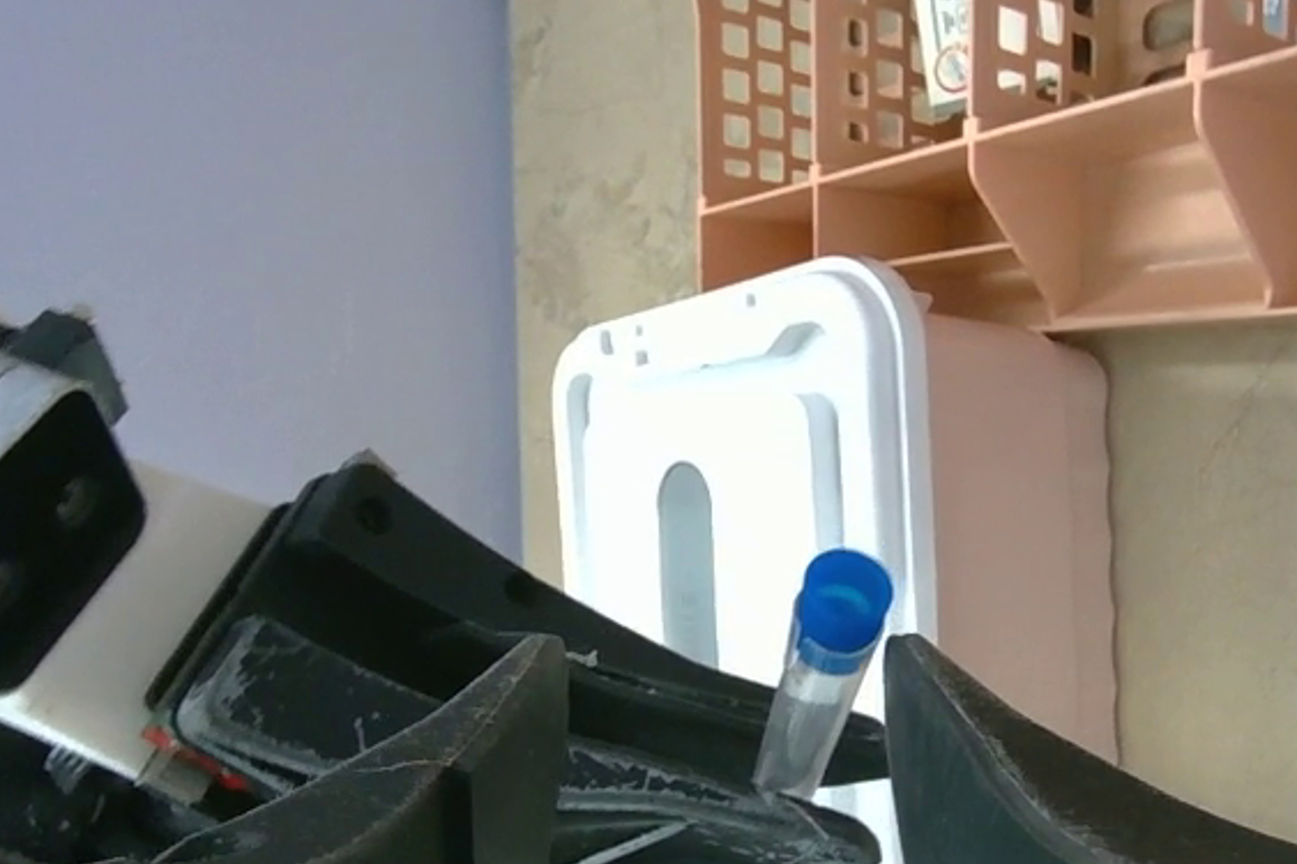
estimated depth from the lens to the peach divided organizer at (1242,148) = 11.1 in
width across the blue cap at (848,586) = 0.5 in
